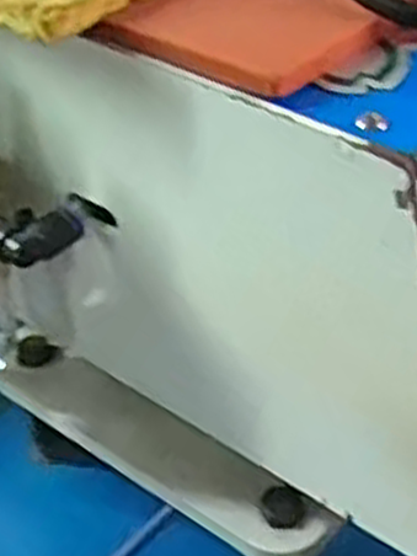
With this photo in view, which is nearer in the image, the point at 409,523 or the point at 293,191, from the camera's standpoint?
the point at 293,191

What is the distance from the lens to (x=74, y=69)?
337 mm

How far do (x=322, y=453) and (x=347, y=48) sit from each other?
0.145m

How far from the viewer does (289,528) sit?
39.7cm

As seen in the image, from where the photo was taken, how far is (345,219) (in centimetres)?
28.8

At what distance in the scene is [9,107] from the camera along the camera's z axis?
0.377 m

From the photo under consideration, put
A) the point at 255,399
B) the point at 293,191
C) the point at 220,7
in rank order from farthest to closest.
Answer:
1. the point at 255,399
2. the point at 220,7
3. the point at 293,191

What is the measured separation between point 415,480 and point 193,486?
0.378 feet

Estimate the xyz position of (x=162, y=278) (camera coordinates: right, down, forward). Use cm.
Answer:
(-1.7, 0.0, 36.8)

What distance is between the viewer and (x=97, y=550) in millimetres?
486

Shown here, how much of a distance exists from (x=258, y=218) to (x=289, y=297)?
2.9 centimetres

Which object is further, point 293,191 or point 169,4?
point 169,4

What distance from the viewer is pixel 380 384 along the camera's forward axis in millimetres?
315

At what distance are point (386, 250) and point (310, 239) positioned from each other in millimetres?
29

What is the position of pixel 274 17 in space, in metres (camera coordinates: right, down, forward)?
(0.022, -0.085, 0.317)

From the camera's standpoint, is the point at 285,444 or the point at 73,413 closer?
the point at 285,444

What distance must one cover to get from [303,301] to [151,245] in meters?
0.068

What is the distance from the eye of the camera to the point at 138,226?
0.362m

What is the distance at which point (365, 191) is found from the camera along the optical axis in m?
0.276

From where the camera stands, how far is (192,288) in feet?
1.177

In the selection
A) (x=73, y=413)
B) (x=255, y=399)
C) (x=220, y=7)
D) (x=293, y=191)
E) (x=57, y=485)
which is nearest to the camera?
(x=293, y=191)

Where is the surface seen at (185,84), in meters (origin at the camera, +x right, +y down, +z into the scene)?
(-0.007, -0.060, 0.305)

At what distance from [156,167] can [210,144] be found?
3.1 cm
